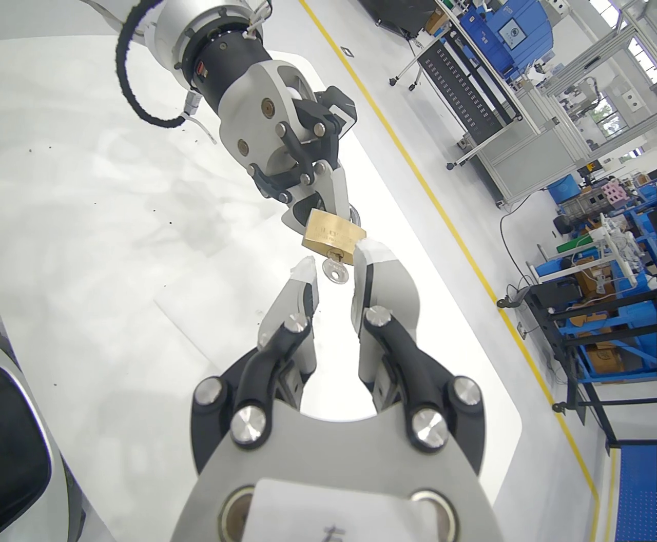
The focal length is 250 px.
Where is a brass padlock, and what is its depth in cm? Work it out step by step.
Location: (329, 236)
Opposite edges: (324, 255), (341, 217)
Apparent size = √((341 - 324)² + (255 - 217)²) = 42 px
True size ≈ 2.9 cm
Depth = focal length · true size / apparent size = 250 · 2.9 / 42 = 17.3 cm
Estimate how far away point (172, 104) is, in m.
0.36
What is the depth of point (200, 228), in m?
0.32
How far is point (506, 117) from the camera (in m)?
2.14
